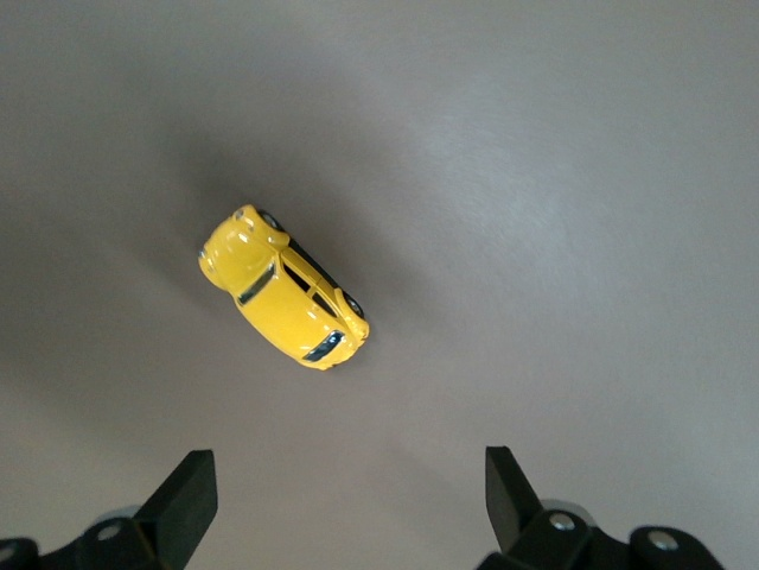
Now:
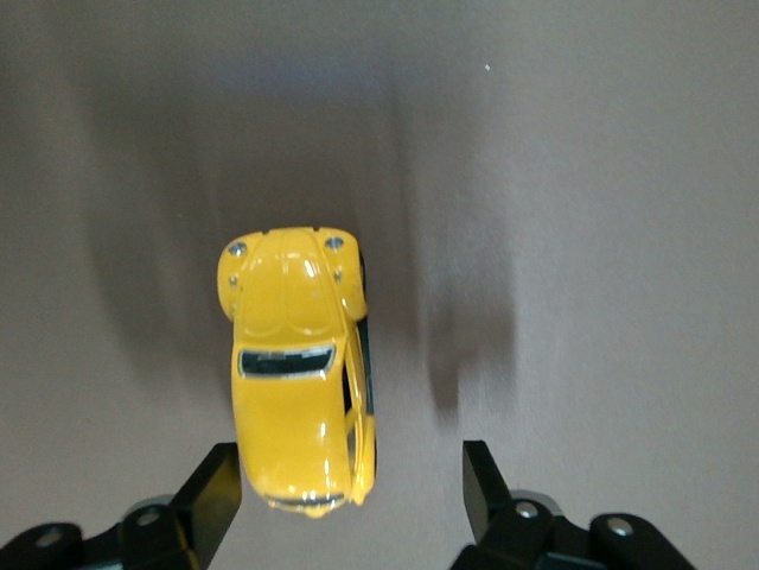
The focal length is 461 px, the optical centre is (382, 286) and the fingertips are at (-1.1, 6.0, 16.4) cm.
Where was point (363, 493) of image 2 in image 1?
[360, 336]
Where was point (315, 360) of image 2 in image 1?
[268, 273]
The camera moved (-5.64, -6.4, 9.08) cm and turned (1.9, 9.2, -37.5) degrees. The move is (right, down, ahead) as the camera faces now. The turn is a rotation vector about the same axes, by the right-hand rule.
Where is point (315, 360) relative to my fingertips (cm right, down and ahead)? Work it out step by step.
In image 1: (268, 273)
Lens distortion: small
Without the rotation = (268, 273) rotated by (-1.9, -9.2, 37.5) degrees = (220, 193)
Shift in y = 193 - 360 = -167 px
Pixels from centre = 193 - 286 = -93 px
Depth = (focal length * move down - pixels from centre * move ahead) / shift = (461 * (-6.4) - (-93) * 9.08) / (-167) = (-2950.4 - (-844.44)) / (-167) = -2105.96 / (-167) = 12.6 cm
Right of the camera = (x - centre x) * depth / focal length = (315 - 382) * 12.6 / 461 = -1.8 cm
Down from the camera = (y - centre y) * depth / focal length = (360 - 286) * 12.6 / 461 = 2.0 cm
Offset = (right, down, depth) - fingertips = (-1.8, 2.0, 12.6) - (-1.1, 6.0, 16.4) = (-0.7, -4.0, -3.8) cm
If I closed now, would that point be between the fingertips? no
